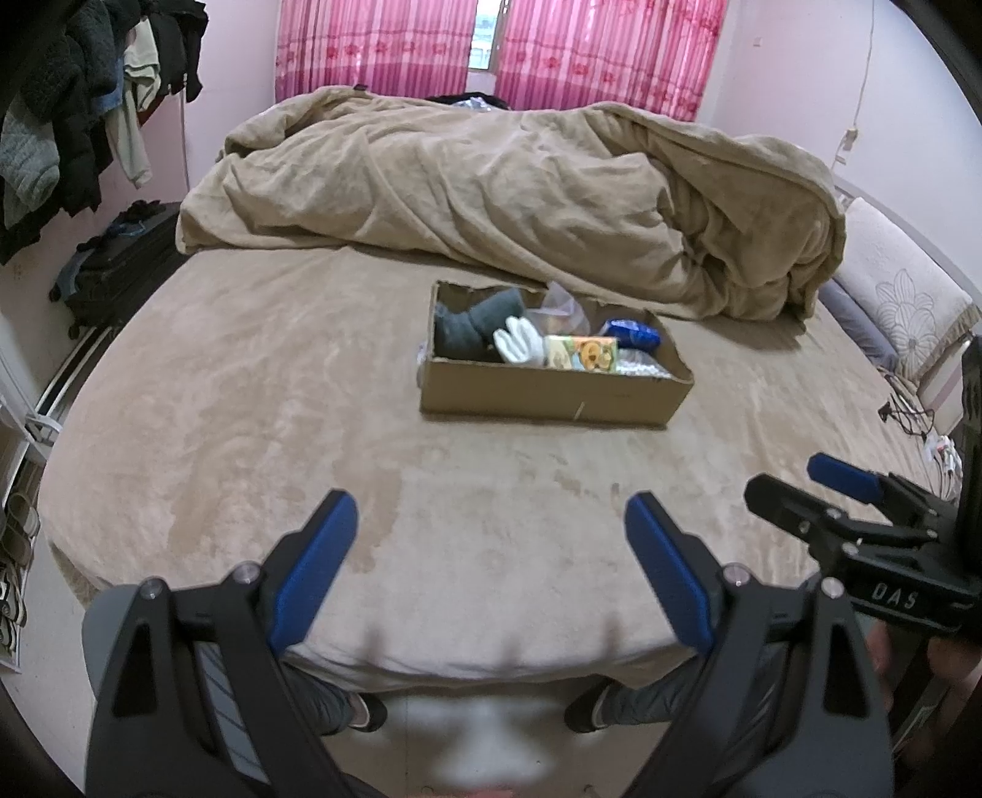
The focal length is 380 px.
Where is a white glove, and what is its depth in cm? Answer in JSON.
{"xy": [520, 347], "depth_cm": 30.5}
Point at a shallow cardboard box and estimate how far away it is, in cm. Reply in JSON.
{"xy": [455, 386], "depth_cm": 30.8}
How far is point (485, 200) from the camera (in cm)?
46.9
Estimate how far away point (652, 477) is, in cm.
32.8
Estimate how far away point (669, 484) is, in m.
0.325
